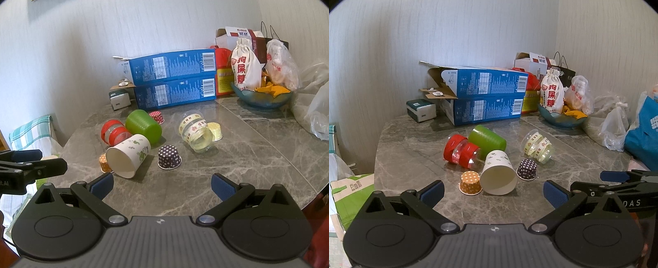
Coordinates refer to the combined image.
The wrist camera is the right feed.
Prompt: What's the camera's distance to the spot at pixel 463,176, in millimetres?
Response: approximately 292 millimetres

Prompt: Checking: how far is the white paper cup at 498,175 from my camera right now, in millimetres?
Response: approximately 274 millimetres

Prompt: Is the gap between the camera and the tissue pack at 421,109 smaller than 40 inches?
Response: yep

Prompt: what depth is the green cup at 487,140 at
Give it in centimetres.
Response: approximately 37 centimetres

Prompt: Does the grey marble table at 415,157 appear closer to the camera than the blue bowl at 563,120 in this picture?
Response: yep

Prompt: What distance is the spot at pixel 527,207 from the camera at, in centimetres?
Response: approximately 27 centimetres

